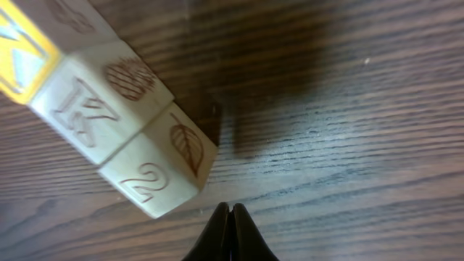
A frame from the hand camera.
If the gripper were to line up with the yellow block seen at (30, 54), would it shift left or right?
My answer: left.
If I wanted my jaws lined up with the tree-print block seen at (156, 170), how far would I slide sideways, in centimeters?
About 2.6 centimeters to the left, I think.
